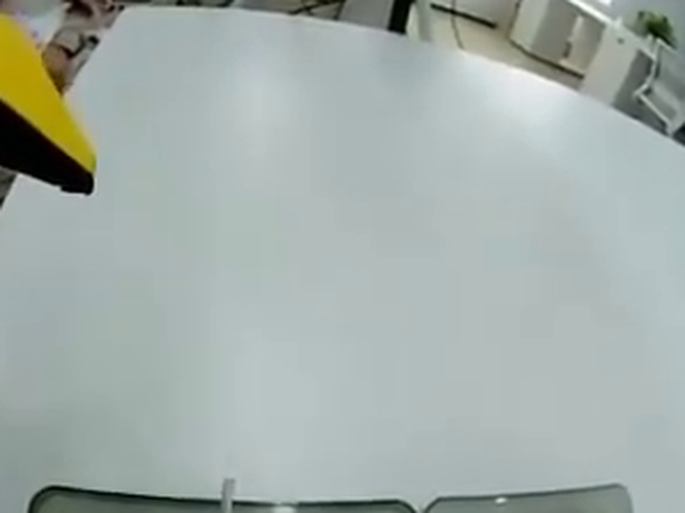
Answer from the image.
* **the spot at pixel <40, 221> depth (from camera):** 23.8 centimetres
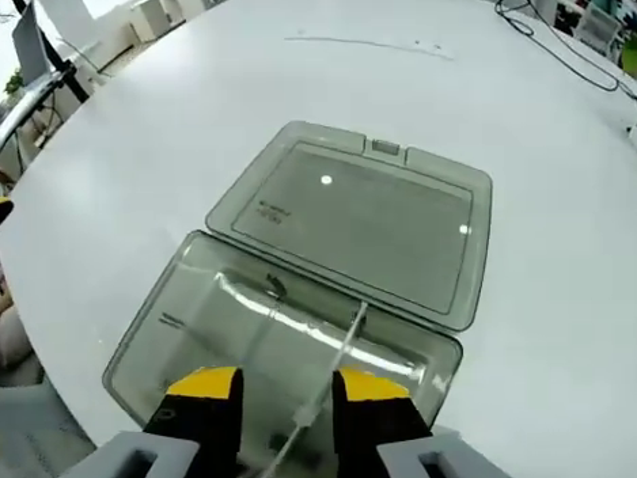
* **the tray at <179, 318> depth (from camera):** 16.7 centimetres
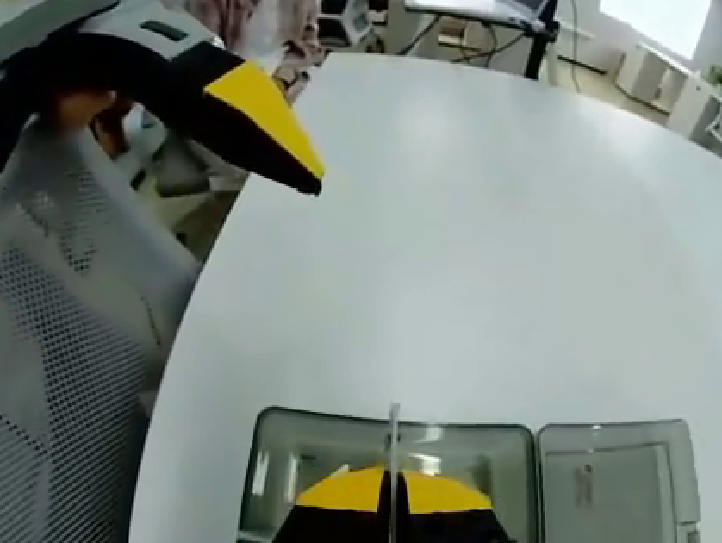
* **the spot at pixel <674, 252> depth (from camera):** 27.6 centimetres
